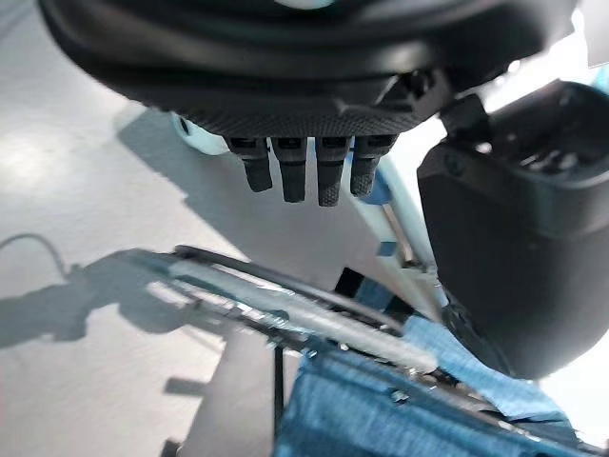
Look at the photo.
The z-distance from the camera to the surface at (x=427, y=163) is 0.075 m.
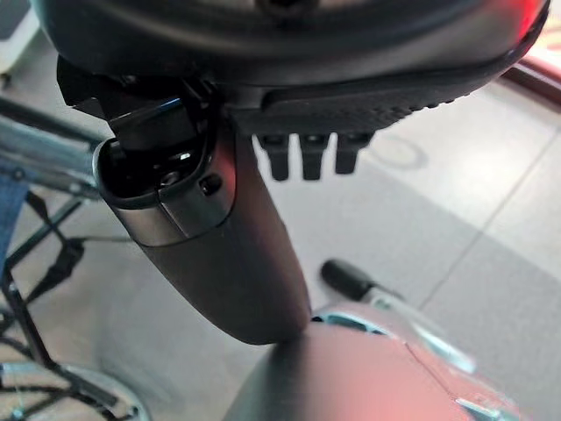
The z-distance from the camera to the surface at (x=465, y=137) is 0.590 m.
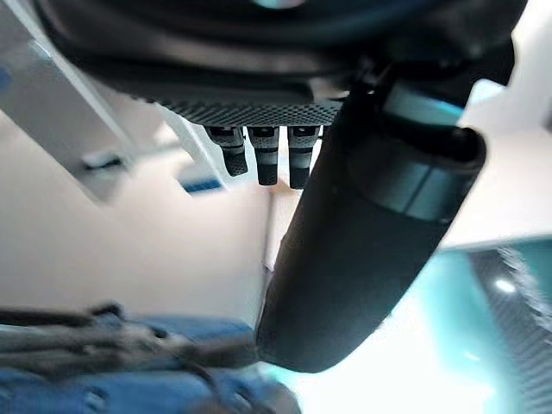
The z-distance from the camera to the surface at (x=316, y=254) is 0.066 m.
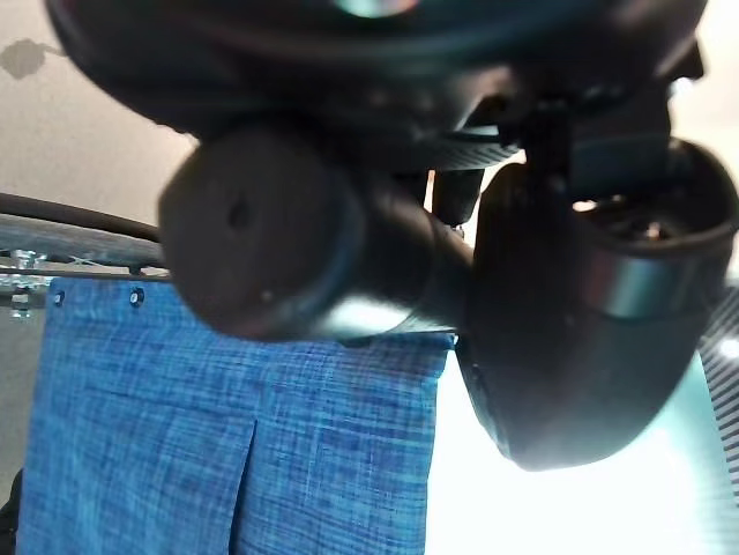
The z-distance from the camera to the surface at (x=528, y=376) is 0.066 m.
